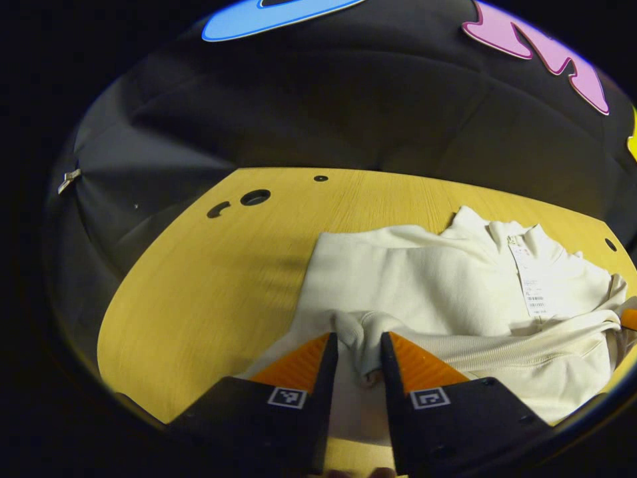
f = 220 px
[request] For this image, determine the depth of the spot at pixel [518, 135]. Answer in inches. Round it. Format: JSON
[reply] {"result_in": 7}
[request] Estimate the camera's range to the white tag at [530, 279]. Answer in inches. Round it. Format: JSON
[reply] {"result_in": 6}
[request] what's the gap in depth from the cream sweatshirt at [441, 285] to the wooden table at [214, 279]
Answer in inches. Round it. Format: JSON
[reply] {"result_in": 2}
[request] Tell me how far into the scene the spot at pixel [364, 272] sits, measured from the camera. Answer in inches. Round it. Format: JSON
[reply] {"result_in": 8}
[request] Camera distance of the spot at pixel [495, 127]? Answer in inches. Round it. Format: JSON
[reply] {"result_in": 8}
[request] Depth estimate for the spot at pixel [335, 122], please. Answer in inches. Round it. Format: JSON
[reply] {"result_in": 12}
[request] does the spot at pixel [286, 321] sit closer to the lens than the spot at pixel [226, 260] does
Format: JSON
[reply] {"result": true}
[request] What distance separates the spot at pixel [214, 343] from the camera? Answer in inches. Round it. Format: JSON
[reply] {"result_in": 6}
